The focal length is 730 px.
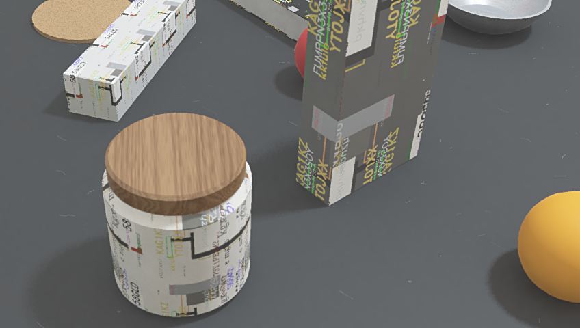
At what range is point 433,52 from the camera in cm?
52.7

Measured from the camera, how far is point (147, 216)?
0.401 meters

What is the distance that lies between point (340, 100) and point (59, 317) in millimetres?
224

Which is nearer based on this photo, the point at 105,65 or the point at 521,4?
the point at 105,65

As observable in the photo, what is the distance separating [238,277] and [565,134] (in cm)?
33.3

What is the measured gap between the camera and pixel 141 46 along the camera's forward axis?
62.9cm

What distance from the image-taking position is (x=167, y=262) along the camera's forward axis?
41.6 centimetres

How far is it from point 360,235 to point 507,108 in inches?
8.71

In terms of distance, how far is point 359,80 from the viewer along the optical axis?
48.3 centimetres

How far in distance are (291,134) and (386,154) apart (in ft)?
0.292

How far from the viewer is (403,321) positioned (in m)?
0.460

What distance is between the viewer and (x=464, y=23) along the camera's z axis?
2.423ft

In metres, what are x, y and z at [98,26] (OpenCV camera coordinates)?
(-0.188, -0.135, 0.720)

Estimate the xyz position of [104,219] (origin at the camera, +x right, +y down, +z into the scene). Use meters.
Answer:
(-0.131, 0.039, 0.517)

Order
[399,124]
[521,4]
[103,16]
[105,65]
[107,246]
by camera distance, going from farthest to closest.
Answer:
[521,4], [103,16], [105,65], [399,124], [107,246]

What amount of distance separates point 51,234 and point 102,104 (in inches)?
5.37

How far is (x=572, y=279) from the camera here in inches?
17.49

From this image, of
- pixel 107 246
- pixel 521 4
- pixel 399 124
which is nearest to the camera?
pixel 107 246

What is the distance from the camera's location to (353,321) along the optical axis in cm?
45.8

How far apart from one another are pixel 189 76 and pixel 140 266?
280mm

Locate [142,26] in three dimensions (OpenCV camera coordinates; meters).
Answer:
(-0.132, -0.123, 0.655)

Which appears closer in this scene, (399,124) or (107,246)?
(107,246)
